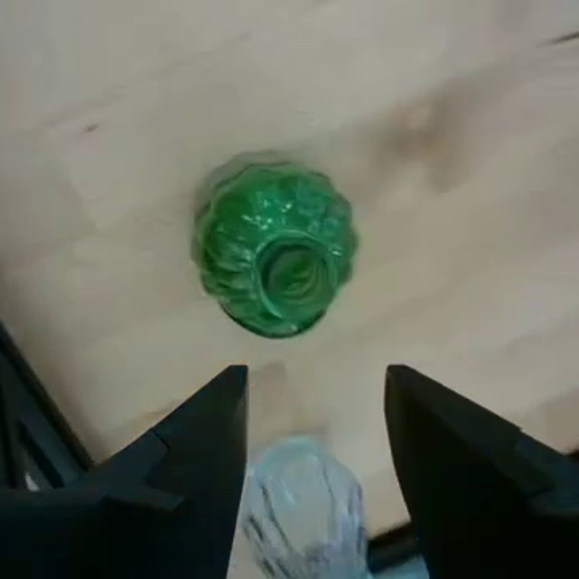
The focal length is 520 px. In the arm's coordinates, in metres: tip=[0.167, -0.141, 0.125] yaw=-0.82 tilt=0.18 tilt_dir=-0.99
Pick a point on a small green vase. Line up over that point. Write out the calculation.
Small green vase: pixel (277, 266)
Where the gripper would land: (256, 268)
Gap right in the picture ≈ 0.008 m
Gap up in the picture ≈ 0.001 m
Picture right, in the arm's axes = (cos(yaw), sin(yaw)) = (cos(-0.82), sin(-0.82)) = (0.682, -0.731)
Picture up, in the arm's axes = (-sin(yaw), cos(yaw)) = (0.731, 0.682)
Move = gap right × picture right + gap up × picture up = 0.008 × (0.682, -0.731) + 0.001 × (0.731, 0.682) = (0.006, -0.005) m
Goal = tip + move = (0.167, -0.141) + (0.006, -0.005) = (0.173, -0.146) m
Distance to move = √(0.006² + (-0.005)²) = 0.008 m
Lined up before the move (within 0.02 m)? 0.008 < 0.02, so yes
